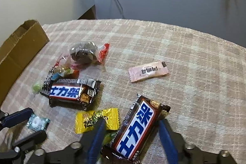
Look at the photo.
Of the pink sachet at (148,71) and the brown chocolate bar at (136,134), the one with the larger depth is the pink sachet.
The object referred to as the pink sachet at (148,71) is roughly 50 millimetres long.
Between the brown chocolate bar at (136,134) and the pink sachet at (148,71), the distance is 81 millimetres.
